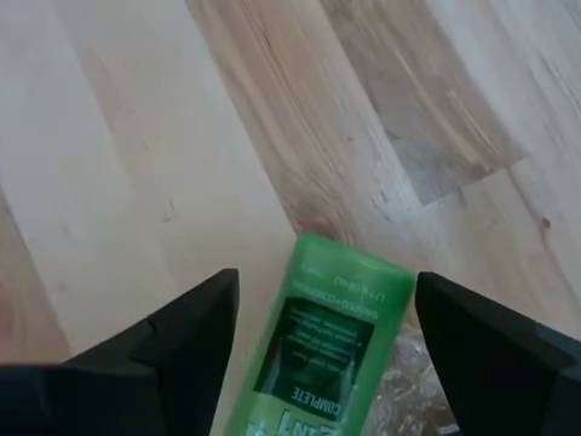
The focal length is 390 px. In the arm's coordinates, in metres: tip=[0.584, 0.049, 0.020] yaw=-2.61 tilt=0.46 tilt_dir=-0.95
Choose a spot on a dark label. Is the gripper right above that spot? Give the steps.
Dark label: at (324, 339)
Going straight down, the gripper lands at: (329, 286)
Offset right in the picture ~ -0.001 m
Offset up in the picture ~ -0.014 m
Picture right, in the arm's axes = (cos(yaw), sin(yaw)) = (cos(-2.61), sin(-2.61)) = (-0.862, -0.507)
Picture up, in the arm's axes = (-sin(yaw), cos(yaw)) = (0.507, -0.862)
Move = offset right * picture right + offset up * picture up = -0.001 * (-0.862, -0.507) + (-0.014) * (0.507, -0.862) = (-0.006, 0.013) m
Target = tip + move = (0.584, 0.049) + (-0.006, 0.013) = (0.578, 0.062) m
Length of the move = sqrt((-0.006)**2 + 0.013**2) = 0.014 m
Lined up (within 0.02 m)? 0.014 < 0.02, so yes
